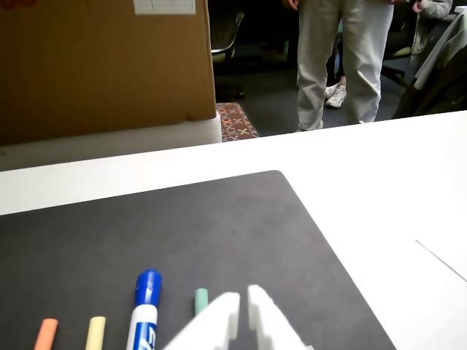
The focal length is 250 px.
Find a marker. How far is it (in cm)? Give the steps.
Location: (141, 335)
Endpoints: (134, 308), (157, 311)
Apparent size = √((157 − 134)² + (311 − 308)²) = 23 px
Physical size ≈ 1.5 cm
Distance = focal length × physical size / apparent size = 250 × 1.5 / 23 = 16.3 cm
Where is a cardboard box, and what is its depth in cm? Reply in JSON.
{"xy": [90, 67], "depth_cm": 35.0}
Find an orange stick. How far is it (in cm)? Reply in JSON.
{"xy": [46, 335], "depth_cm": 16.4}
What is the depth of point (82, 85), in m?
0.361
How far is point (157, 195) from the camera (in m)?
0.271
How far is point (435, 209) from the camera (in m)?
0.254
